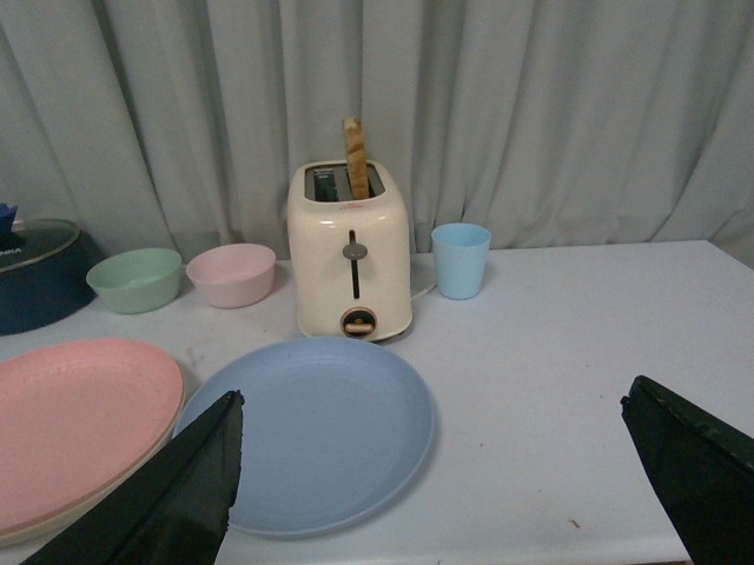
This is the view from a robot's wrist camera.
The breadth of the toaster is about 12.7 centimetres.
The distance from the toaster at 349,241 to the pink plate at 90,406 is 30.7 centimetres.
